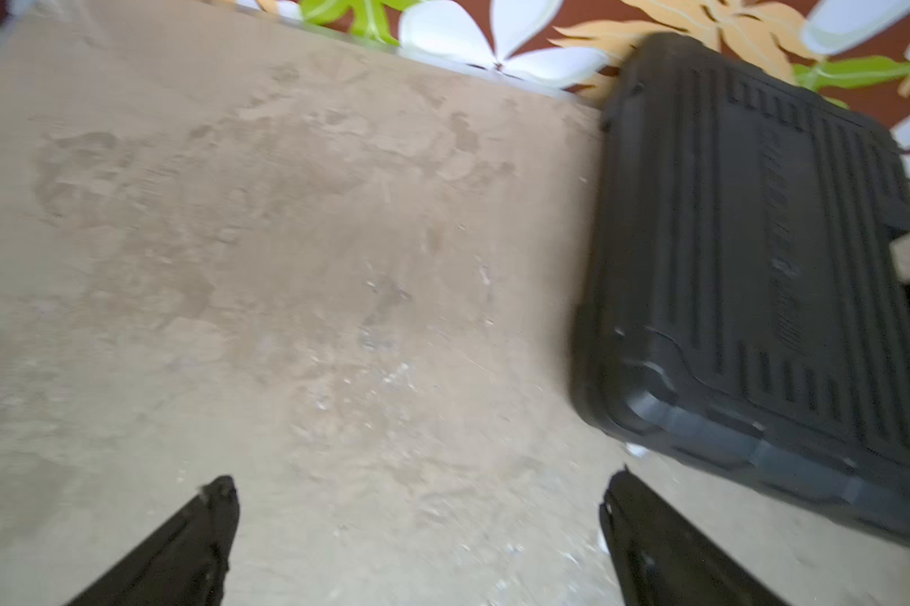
Would you say the black case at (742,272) is less than 40 cm from the gripper's fingertips? Answer: Yes
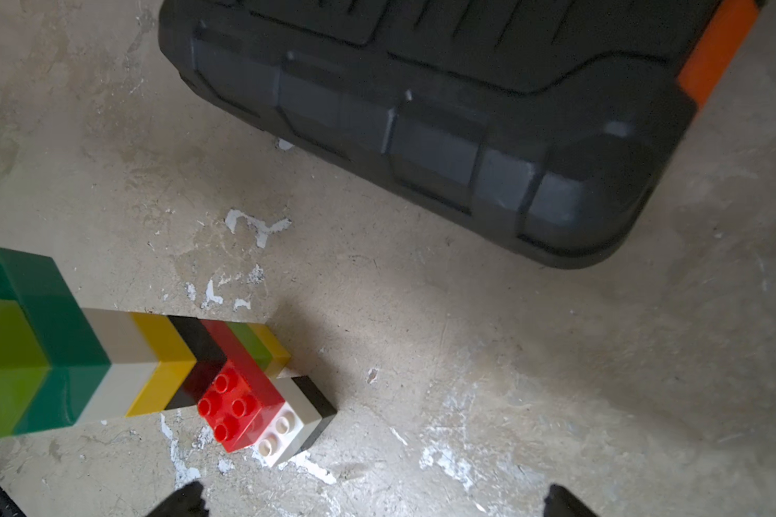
Would you say the giraffe at (95,369) is less than 20 cm from the gripper's fingertips? Answer: Yes
